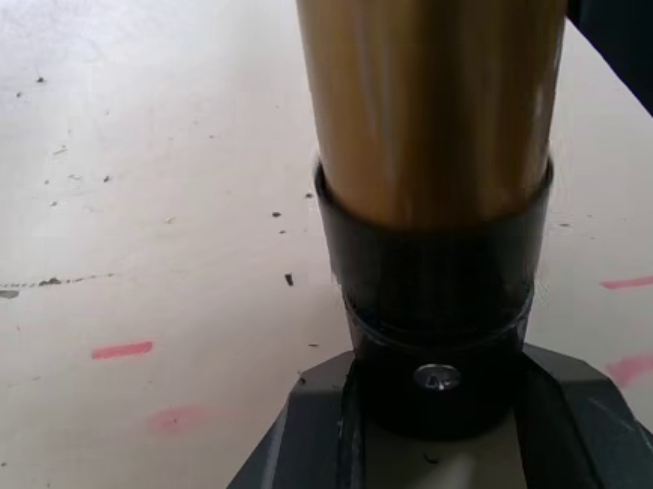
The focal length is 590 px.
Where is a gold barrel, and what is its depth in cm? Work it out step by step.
Location: (446, 124)
Opposite edges: (310, 88), (552, 88)
Apparent span = 552 - 310 = 242 px
Actual span ≈ 2.5 cm
Distance from the camera = focal length * actual span / apparent span = 590 * 2.5 / 242 = 6.1 cm
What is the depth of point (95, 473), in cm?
9.8
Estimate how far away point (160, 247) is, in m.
0.134
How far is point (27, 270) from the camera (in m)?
0.131
